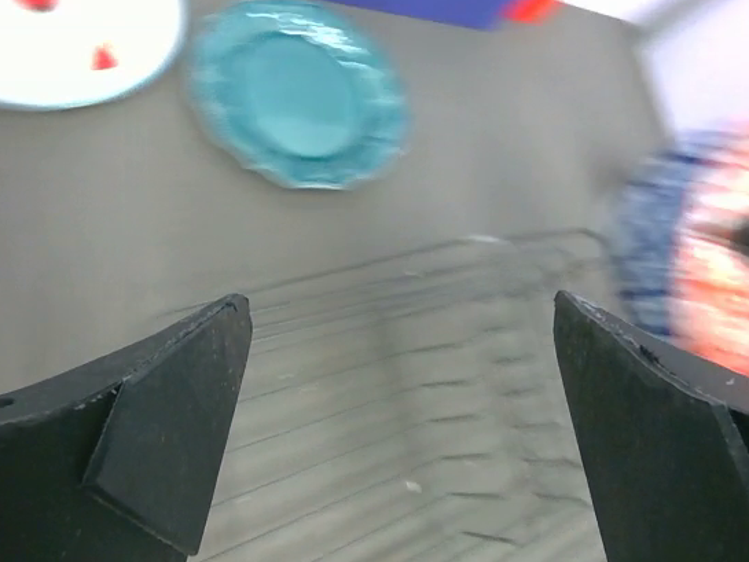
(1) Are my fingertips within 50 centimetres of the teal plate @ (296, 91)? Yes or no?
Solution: yes
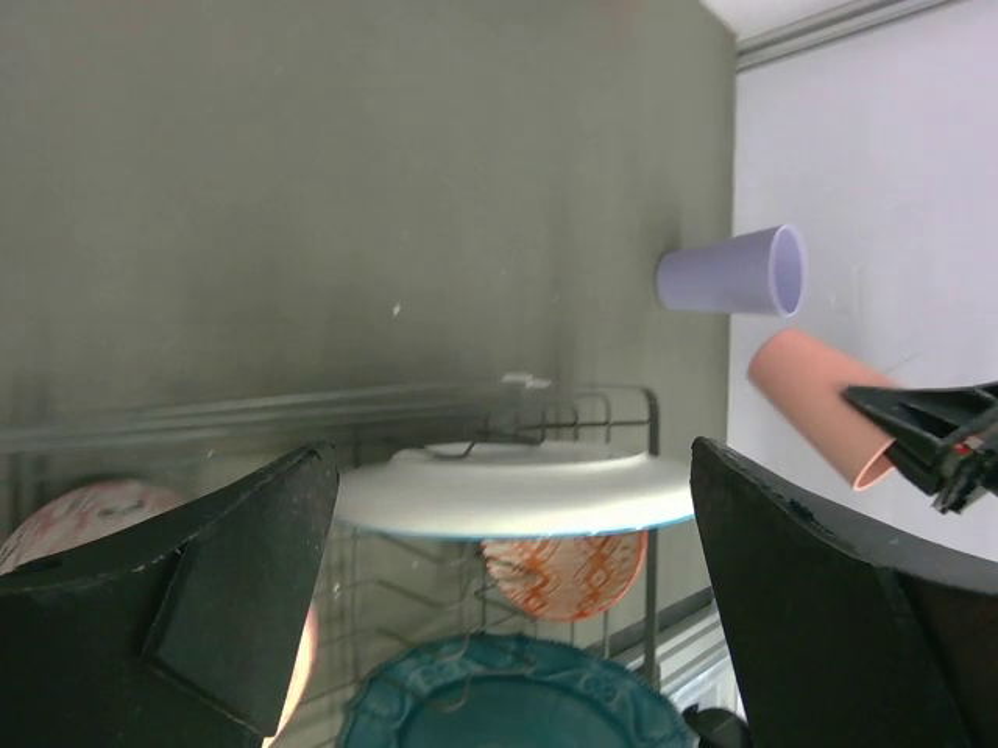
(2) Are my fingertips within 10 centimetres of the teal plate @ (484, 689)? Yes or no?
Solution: no
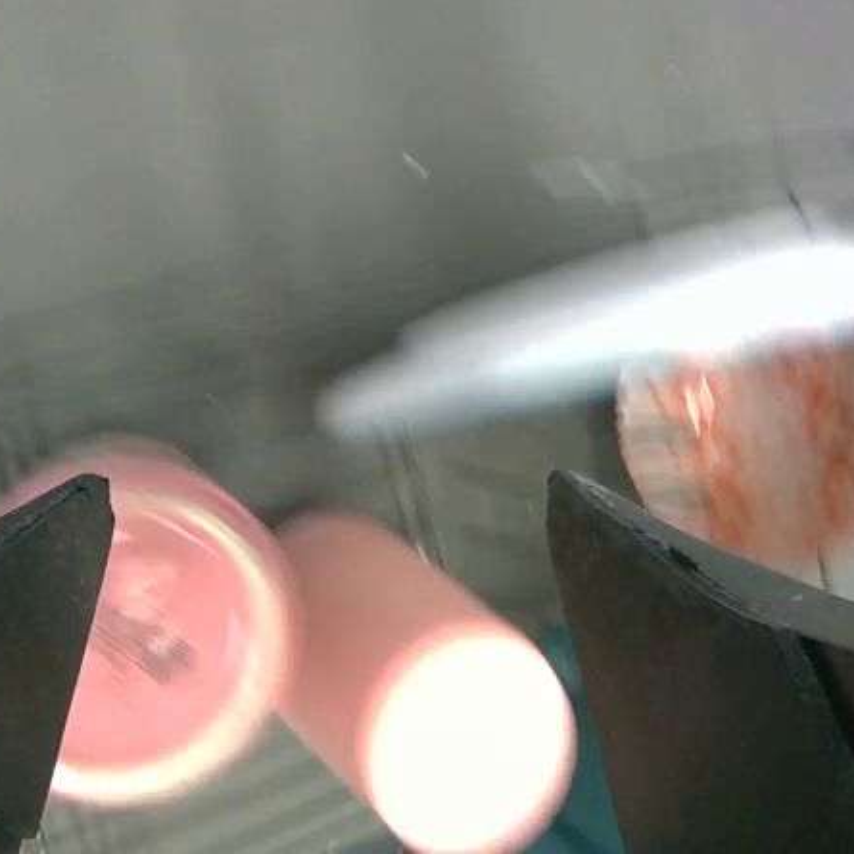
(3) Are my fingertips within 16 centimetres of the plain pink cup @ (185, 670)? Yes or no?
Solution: yes
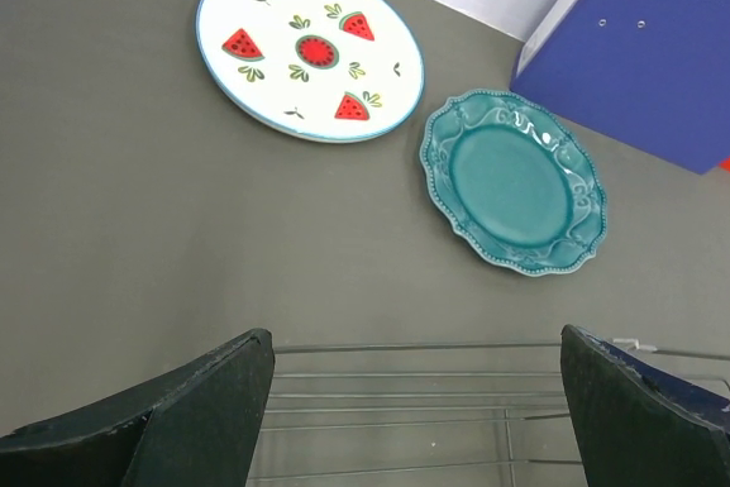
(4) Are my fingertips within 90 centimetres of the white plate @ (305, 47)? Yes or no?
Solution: yes
